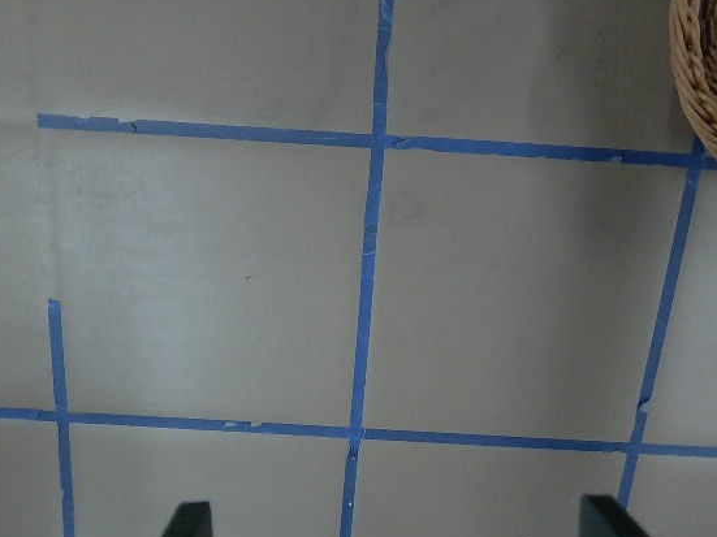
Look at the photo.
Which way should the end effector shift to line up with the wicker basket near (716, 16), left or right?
Right
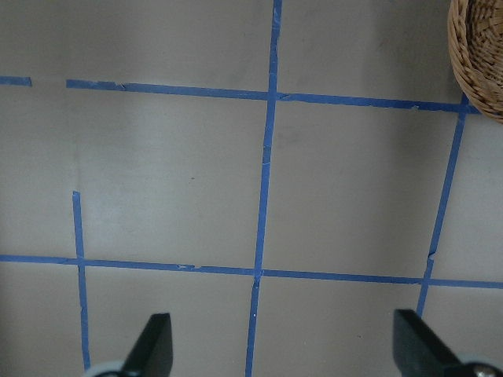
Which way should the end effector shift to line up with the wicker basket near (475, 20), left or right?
Right
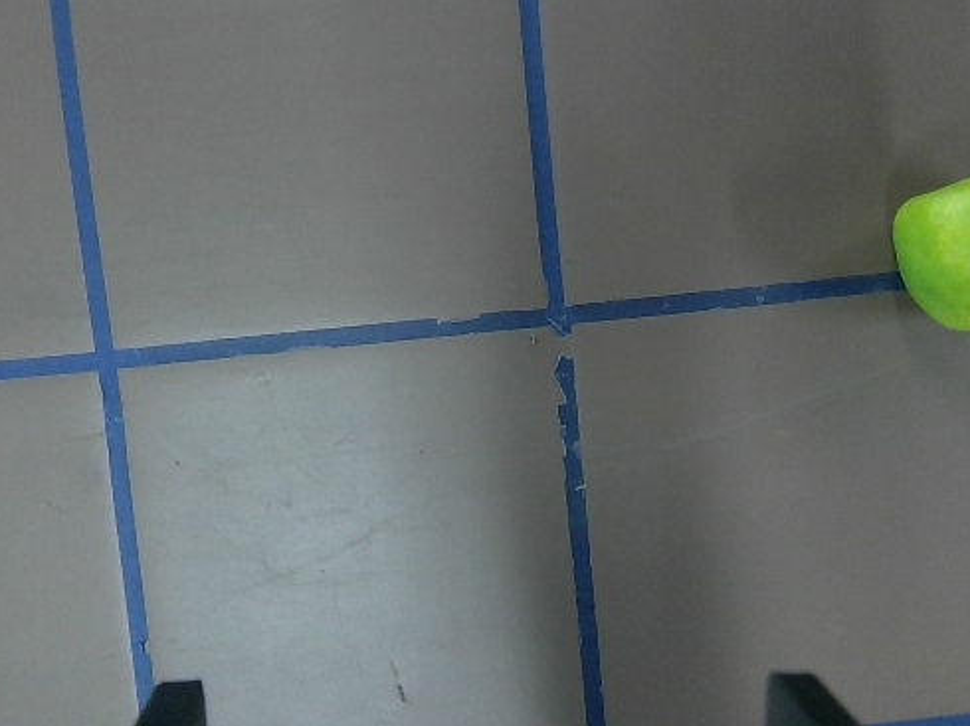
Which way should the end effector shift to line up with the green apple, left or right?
Right
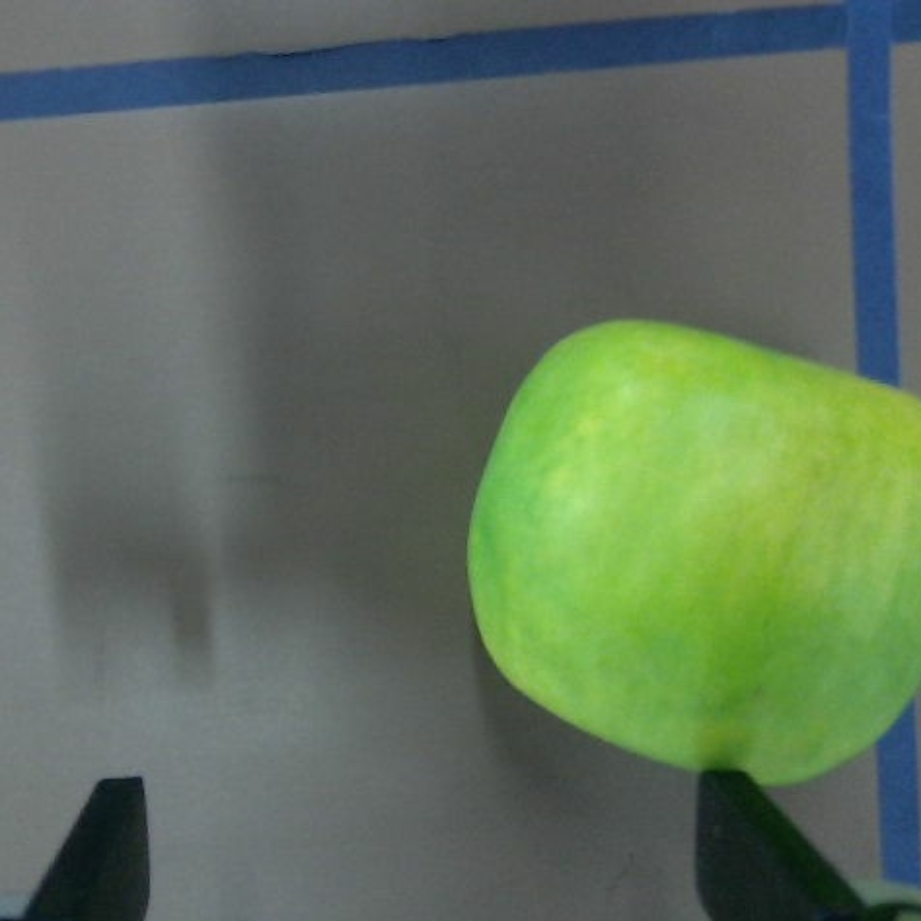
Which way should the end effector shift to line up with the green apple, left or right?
Right
